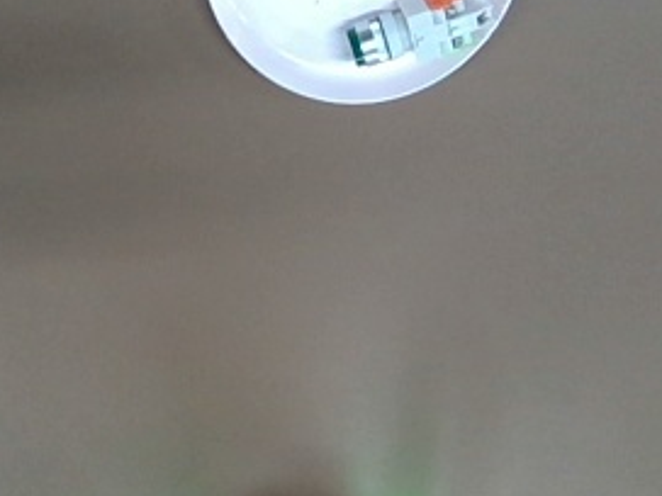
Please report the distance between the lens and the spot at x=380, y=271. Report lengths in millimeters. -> 665 millimeters.
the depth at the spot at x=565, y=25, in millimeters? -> 585 millimeters.
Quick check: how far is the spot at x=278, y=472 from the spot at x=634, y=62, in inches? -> 16.0 inches.
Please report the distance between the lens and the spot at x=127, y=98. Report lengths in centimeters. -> 57.5 centimeters.
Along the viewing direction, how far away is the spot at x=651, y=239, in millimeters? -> 677 millimeters.
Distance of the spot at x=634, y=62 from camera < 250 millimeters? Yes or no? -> No.
